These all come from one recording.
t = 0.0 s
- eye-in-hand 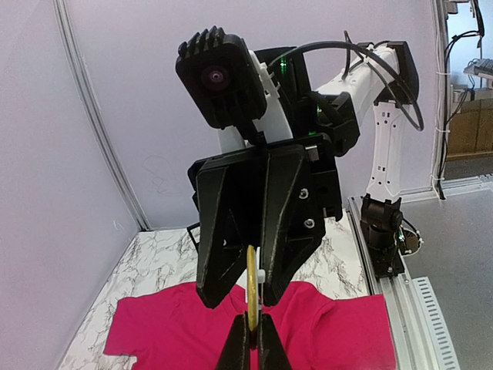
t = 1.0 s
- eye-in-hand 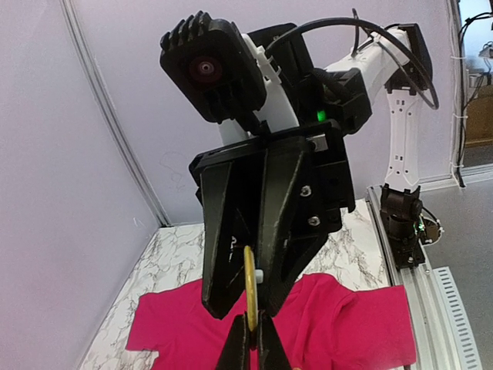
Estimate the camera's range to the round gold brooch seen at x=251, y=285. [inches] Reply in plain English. 3.5 inches or so.
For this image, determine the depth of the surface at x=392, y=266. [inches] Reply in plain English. Around 18.8 inches.
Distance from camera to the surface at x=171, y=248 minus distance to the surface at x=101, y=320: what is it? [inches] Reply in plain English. Something like 7.7 inches.
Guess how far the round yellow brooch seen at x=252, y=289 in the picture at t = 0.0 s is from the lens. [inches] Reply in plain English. Around 3.4 inches.
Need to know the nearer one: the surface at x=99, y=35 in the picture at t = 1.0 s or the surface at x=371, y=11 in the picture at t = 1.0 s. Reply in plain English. The surface at x=371, y=11 in the picture at t = 1.0 s is nearer.
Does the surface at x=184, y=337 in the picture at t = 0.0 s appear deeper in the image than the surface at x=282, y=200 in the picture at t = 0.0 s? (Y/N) Y
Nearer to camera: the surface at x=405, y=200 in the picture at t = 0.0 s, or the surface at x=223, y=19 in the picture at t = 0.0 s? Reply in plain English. The surface at x=223, y=19 in the picture at t = 0.0 s sits closer.
